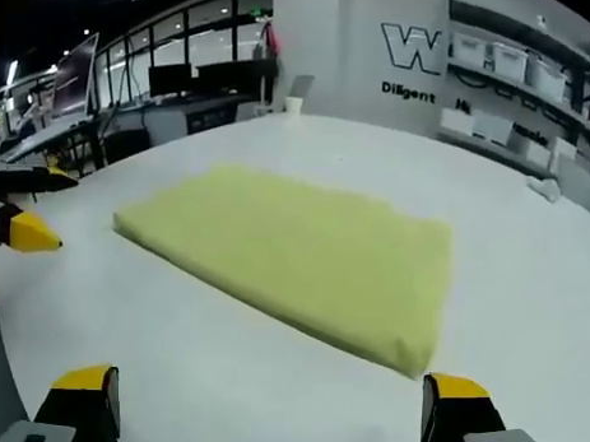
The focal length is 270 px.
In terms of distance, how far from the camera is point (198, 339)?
170 mm

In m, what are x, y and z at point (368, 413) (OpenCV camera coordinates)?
(0.048, 0.113, 0.128)

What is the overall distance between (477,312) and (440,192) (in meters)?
0.288

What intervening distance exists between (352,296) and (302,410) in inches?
3.87

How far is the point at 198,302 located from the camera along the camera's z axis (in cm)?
20.1

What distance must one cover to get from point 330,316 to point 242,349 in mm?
67

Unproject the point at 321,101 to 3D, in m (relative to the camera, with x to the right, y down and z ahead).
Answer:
(0.287, -1.201, 2.509)

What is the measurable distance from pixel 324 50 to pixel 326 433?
2.768 m

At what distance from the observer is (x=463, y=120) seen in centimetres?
166.8

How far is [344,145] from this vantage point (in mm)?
651

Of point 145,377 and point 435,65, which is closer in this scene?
point 145,377

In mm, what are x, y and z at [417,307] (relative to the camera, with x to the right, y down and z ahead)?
(99, 65, 191)

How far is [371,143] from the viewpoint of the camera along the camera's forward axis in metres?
0.702

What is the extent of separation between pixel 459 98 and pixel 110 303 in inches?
110.09

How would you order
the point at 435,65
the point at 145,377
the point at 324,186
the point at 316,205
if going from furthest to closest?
the point at 435,65, the point at 324,186, the point at 316,205, the point at 145,377

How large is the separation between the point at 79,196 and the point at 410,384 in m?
0.562

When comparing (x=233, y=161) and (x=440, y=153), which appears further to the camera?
(x=440, y=153)

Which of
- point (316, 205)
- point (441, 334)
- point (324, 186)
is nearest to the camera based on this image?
point (441, 334)

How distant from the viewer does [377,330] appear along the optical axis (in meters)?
0.172

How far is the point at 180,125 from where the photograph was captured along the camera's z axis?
204.5 cm

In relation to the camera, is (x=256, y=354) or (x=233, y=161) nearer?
(x=256, y=354)

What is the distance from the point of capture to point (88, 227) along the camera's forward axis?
29.6 centimetres

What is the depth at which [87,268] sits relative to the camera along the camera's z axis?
22.4cm
